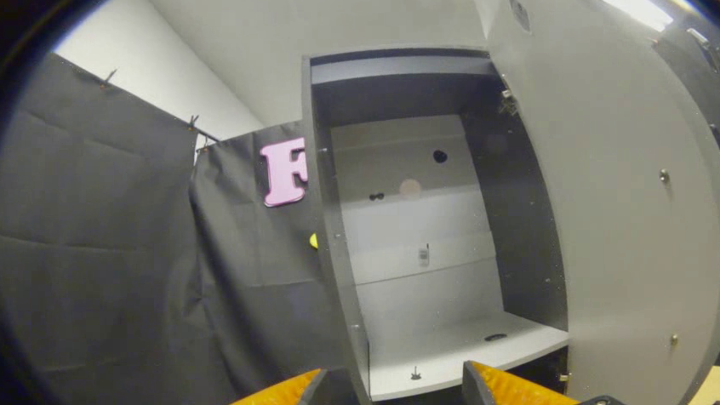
How far does the camera sit from the surface at (344, 80) in millimetres? Digits only.
=> 488
What's the depth to the surface at (405, 295) in millimetres? Digits only.
=> 635
Let me know the depth of the surface at (237, 52). Answer in millimetres. Digits only.
=> 1895
Depth estimate for the surface at (204, 175), please. Answer in millimetres. Digits only.
=> 1171
I want to know how far the surface at (345, 238) is from the surface at (204, 175). Answer in millimetres. Digits only.
=> 924
